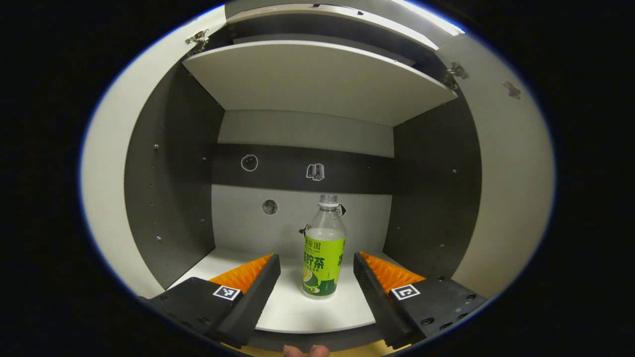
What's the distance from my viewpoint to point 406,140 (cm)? 37.3cm
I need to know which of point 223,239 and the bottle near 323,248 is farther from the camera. point 223,239
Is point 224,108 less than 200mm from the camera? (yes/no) no
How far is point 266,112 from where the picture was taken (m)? 0.365m
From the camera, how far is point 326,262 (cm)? 22.2cm
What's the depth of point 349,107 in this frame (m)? 0.341m
